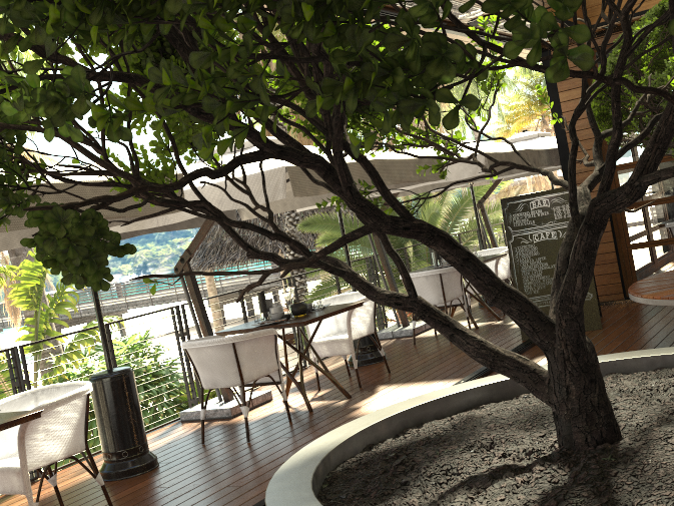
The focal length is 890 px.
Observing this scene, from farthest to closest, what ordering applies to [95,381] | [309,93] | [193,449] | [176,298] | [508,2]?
1. [176,298]
2. [193,449]
3. [95,381]
4. [309,93]
5. [508,2]

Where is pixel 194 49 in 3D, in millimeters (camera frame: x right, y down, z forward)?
(-273, -391, 1716)

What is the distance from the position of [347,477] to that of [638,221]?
8330 mm

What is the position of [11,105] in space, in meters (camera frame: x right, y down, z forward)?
(-0.36, -0.17, 1.01)

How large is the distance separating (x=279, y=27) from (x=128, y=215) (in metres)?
3.89

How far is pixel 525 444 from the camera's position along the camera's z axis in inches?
78.2

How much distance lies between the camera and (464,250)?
1.89 m

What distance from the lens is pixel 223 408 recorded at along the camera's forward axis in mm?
7582

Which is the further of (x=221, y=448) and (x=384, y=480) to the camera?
(x=221, y=448)

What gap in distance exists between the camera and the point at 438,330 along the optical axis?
6.96ft

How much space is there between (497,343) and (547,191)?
158 cm

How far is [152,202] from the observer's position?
87.6 inches

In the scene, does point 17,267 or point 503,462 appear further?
point 17,267

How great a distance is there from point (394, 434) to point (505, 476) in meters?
0.74

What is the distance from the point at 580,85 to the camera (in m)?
9.76

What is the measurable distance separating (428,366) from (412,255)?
22.8ft

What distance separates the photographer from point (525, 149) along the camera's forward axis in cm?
962

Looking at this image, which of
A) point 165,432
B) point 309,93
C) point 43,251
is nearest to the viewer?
point 43,251

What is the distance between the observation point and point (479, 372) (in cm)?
725

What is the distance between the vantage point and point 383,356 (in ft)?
26.9

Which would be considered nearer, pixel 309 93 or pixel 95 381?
pixel 309 93

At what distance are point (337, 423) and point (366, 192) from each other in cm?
393

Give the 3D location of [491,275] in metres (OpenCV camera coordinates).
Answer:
(0.34, 0.05, 1.92)
